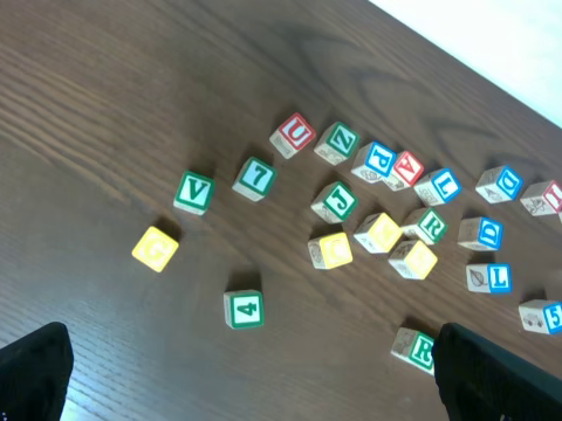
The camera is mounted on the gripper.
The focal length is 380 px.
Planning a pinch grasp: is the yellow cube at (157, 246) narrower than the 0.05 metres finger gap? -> yes
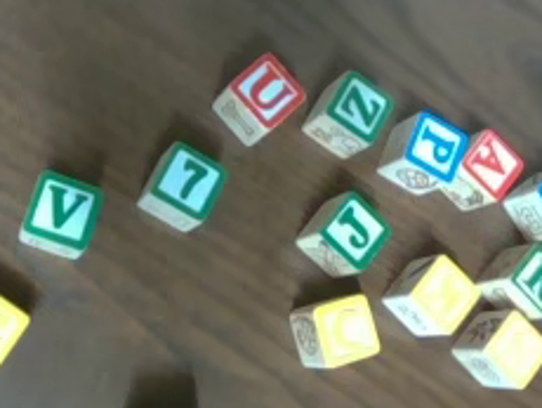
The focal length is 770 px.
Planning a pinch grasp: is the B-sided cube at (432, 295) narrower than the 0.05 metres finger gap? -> yes
